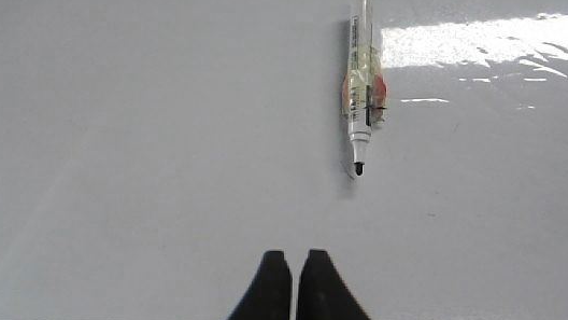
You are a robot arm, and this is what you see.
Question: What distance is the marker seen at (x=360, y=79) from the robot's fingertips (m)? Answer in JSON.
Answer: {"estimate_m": 0.241}

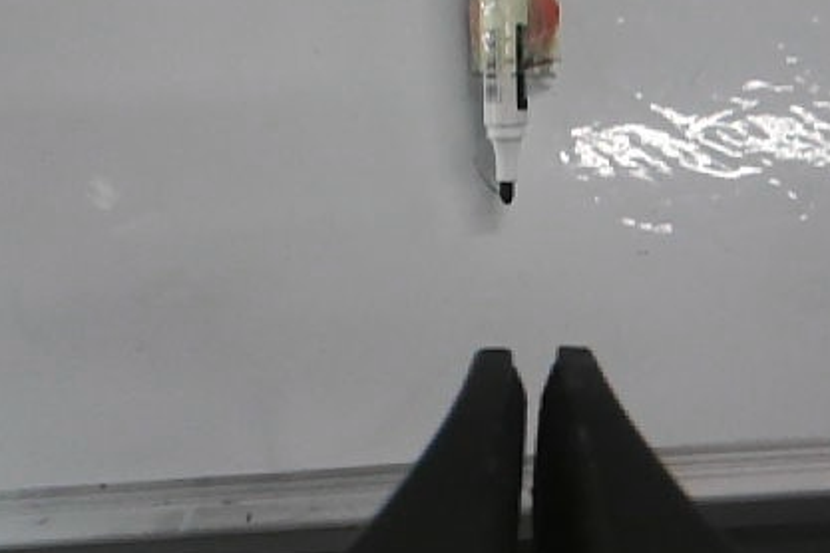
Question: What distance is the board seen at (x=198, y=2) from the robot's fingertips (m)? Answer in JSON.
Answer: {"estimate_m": 0.251}

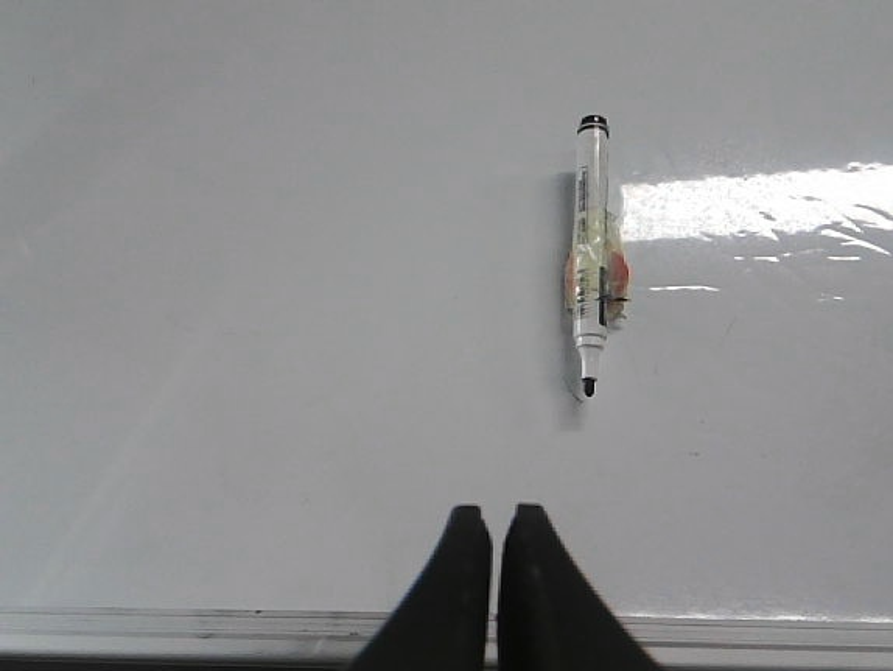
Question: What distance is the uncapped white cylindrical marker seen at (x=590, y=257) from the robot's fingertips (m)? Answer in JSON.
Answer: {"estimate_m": 0.241}

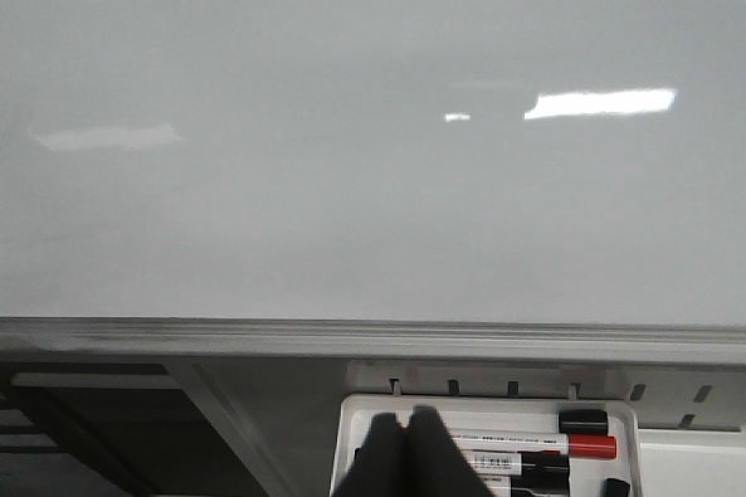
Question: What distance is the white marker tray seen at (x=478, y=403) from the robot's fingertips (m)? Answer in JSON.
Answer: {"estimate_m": 0.312}

